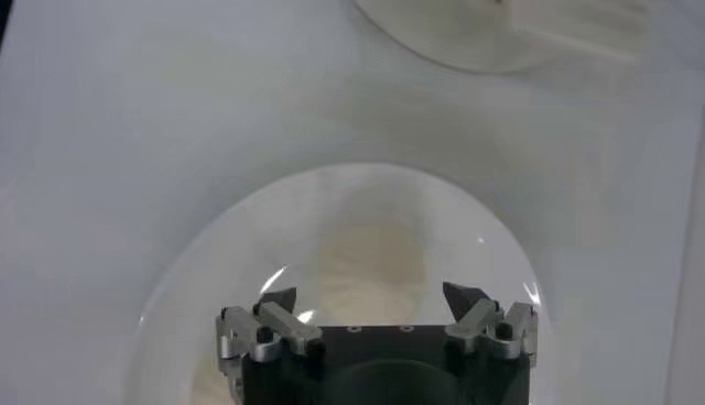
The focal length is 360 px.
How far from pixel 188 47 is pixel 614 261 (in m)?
0.410

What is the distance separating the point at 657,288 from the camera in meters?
0.358

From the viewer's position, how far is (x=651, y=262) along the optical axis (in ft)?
1.169

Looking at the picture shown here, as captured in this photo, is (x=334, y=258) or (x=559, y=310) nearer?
(x=334, y=258)

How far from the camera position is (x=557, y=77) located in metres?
0.330

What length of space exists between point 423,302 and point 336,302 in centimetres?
7.1

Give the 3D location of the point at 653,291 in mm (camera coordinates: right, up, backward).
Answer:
(297, -82, -357)

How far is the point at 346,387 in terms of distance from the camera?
12.9 centimetres

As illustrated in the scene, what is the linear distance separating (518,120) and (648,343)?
0.260 metres

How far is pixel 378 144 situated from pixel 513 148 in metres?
0.125

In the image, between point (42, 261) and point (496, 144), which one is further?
point (496, 144)

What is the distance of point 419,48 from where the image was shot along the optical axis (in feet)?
0.948

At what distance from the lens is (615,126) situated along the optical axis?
34.7cm

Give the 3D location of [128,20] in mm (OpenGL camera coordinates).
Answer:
(-154, 128, -243)

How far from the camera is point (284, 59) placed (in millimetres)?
269

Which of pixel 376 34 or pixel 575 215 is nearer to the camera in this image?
pixel 376 34

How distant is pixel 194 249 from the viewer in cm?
23.7

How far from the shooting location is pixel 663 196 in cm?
36.1

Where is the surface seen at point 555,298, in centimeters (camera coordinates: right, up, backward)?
(18.1, -8.1, -32.6)

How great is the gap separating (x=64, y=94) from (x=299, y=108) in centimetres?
15.2

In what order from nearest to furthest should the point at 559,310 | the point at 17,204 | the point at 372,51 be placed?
the point at 17,204 < the point at 372,51 < the point at 559,310

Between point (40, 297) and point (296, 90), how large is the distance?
0.713ft

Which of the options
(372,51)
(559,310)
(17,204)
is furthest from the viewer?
(559,310)
